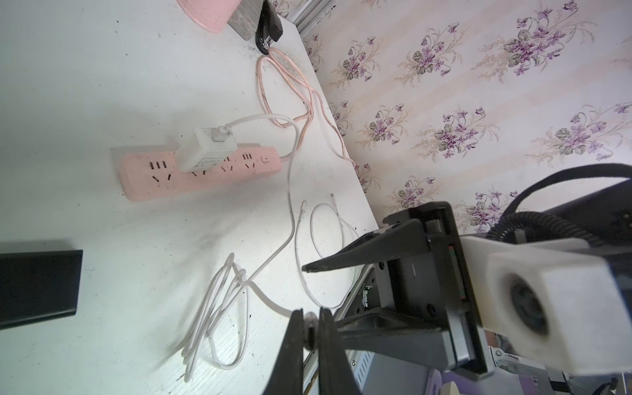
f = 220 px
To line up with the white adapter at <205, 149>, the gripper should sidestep left.
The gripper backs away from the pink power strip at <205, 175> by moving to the right.
